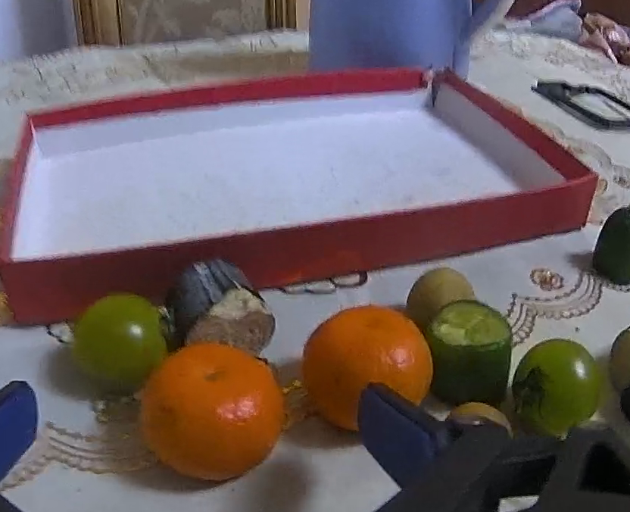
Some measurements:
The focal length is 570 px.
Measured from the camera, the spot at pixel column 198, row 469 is 6.3 in away.
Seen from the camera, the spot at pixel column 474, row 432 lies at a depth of 3.9 in.
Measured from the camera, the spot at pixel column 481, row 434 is 3.9 in away.
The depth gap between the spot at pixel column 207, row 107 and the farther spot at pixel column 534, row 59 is 11.7 in.
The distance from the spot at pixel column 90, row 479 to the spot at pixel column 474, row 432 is 5.0 in.
